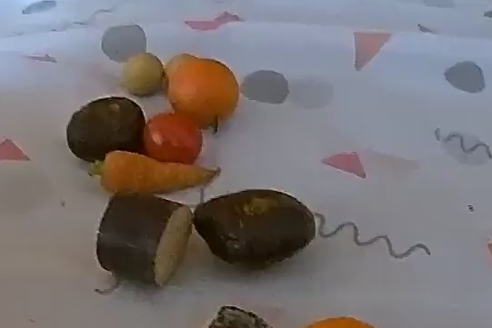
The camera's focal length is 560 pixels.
The real-world length of the dark oval fruit @ (261,226) comes to approximately 1.9 inches.
Straight-line distance, the tomato @ (170,136) to the carrot @ (125,169): 1.3 inches.
From where the picture was taken, the dark oval fruit @ (261,226) is about 8.9 inches away.
